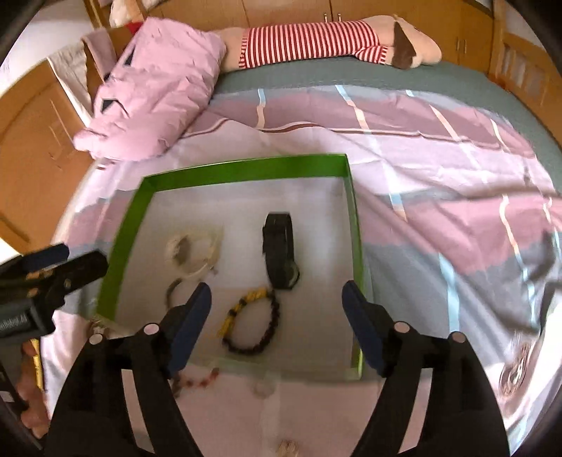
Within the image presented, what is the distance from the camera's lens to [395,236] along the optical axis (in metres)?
0.22

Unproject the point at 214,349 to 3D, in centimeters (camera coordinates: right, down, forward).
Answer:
(-6.8, 12.9, 19.8)

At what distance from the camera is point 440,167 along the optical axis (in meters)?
0.27

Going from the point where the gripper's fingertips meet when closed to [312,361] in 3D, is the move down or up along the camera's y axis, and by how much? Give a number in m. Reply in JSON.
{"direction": "down", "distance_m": 0.090}

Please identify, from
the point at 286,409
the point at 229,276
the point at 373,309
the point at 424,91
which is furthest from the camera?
the point at 424,91

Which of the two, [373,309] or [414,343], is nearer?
[414,343]

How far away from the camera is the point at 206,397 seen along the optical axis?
170 mm

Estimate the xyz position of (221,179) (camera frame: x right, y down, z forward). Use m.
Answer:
(-0.071, -0.062, 0.258)

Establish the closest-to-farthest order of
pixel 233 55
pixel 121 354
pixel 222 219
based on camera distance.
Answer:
pixel 121 354 → pixel 222 219 → pixel 233 55

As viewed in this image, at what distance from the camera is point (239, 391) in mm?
172

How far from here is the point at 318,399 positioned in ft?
0.51

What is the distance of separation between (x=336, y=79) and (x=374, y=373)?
2.098ft

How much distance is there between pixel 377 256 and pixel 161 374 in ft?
0.74

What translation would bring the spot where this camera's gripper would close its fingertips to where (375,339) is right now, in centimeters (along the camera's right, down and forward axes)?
(3.7, 0.6, -5.9)

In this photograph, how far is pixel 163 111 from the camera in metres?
0.40

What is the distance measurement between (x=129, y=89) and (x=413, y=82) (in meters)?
0.77

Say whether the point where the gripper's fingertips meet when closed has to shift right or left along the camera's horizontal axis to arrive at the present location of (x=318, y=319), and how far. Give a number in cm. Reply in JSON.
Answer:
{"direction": "right", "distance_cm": 3.8}

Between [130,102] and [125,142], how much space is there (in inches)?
5.18

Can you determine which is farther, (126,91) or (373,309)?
(126,91)

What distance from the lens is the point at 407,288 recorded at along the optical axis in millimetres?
194

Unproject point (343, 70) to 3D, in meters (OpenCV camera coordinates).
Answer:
(0.202, -0.492, 0.517)

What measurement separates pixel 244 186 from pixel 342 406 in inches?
10.68

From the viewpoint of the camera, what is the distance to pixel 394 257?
0.21 m

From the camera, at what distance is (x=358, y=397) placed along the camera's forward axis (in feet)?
0.49

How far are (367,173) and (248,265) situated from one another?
0.20 metres

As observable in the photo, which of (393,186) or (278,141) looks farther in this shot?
(278,141)

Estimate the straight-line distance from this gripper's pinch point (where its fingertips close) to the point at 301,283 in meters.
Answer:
0.10
